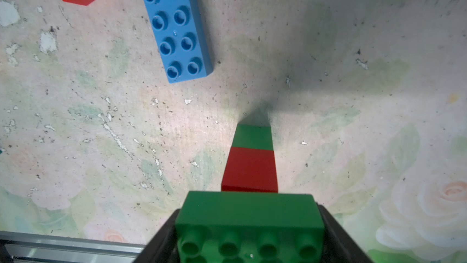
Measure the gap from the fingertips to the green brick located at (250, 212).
2.0 cm.
